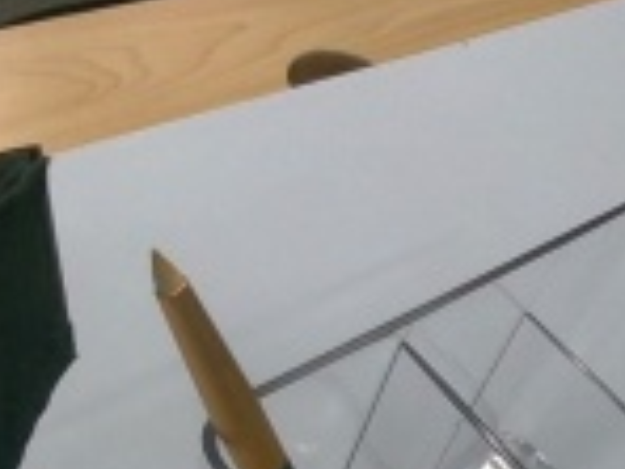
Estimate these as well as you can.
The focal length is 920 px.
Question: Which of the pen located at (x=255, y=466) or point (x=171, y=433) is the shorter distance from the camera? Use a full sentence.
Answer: Comparing the pen located at (x=255, y=466) and point (x=171, y=433), the smaller distance from the camera belongs to the pen located at (x=255, y=466).

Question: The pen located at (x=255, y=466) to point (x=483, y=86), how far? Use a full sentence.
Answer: Point (x=483, y=86) lies at a distance from the pen located at (x=255, y=466) of about 30.0 cm.

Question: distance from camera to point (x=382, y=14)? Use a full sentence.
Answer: Seen from the camera, point (x=382, y=14) lies at a depth of 46.6 cm.

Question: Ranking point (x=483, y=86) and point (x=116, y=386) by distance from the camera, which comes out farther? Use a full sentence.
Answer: Between point (x=116, y=386) and point (x=483, y=86), the one that lies farther from the camera is point (x=483, y=86).

